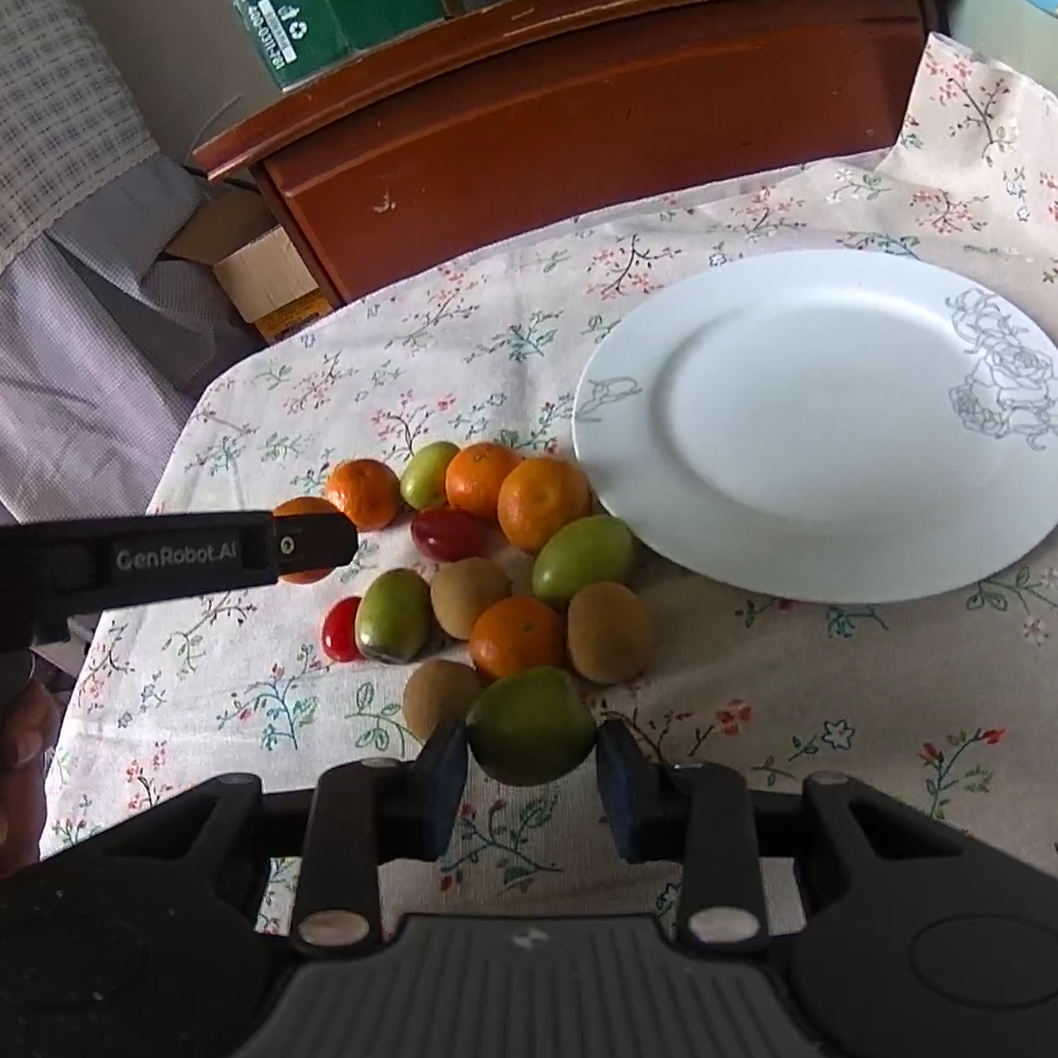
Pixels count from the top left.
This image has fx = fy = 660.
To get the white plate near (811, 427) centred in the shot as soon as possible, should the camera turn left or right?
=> right
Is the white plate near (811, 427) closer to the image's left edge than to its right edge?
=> no
